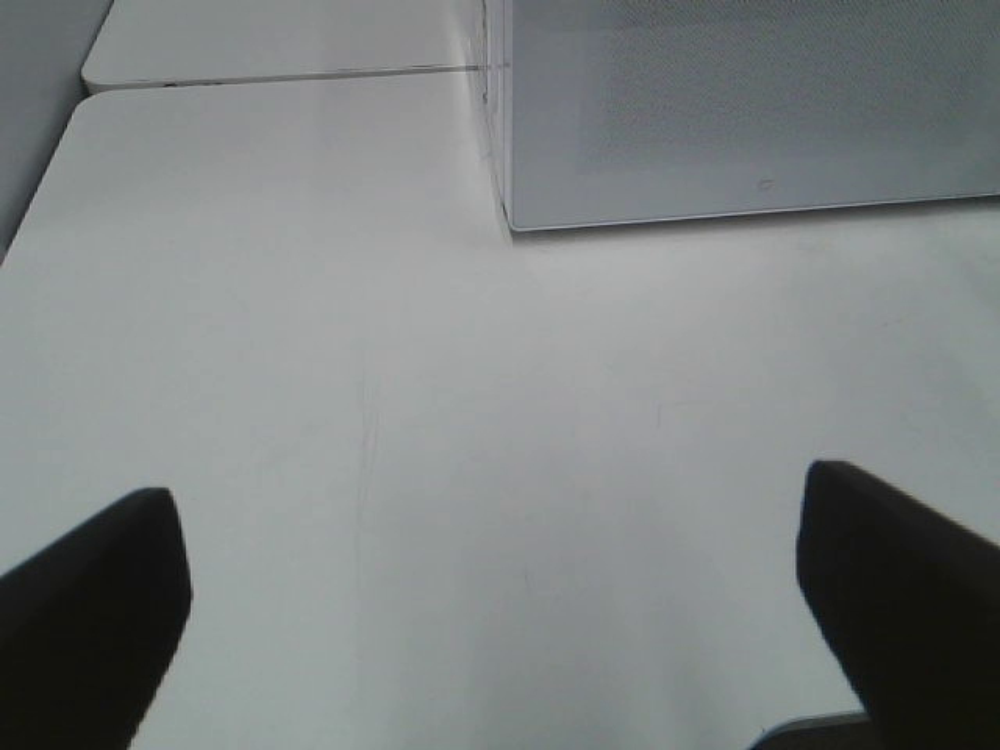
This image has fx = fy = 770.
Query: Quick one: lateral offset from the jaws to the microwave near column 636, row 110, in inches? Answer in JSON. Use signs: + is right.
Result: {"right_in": 3.6}
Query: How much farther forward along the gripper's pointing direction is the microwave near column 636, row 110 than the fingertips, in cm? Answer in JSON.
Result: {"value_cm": 38.8}
